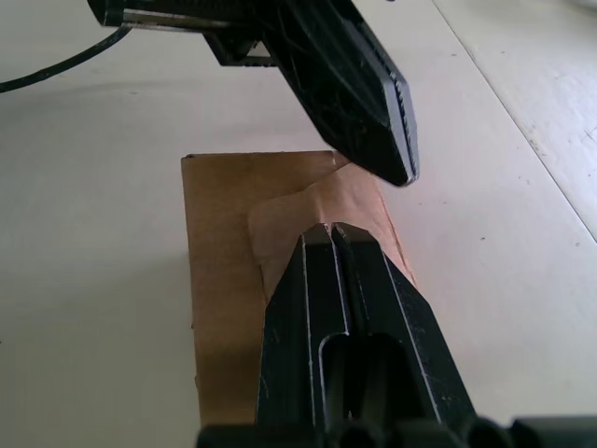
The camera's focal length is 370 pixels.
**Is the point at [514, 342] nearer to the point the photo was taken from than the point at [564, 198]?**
Yes

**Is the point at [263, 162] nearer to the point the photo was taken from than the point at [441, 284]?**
Yes

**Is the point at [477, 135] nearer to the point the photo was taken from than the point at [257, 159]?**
No

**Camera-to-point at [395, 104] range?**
10.7 centimetres

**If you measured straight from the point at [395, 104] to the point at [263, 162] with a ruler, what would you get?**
4.5 centimetres

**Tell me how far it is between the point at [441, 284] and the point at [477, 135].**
11.7 centimetres

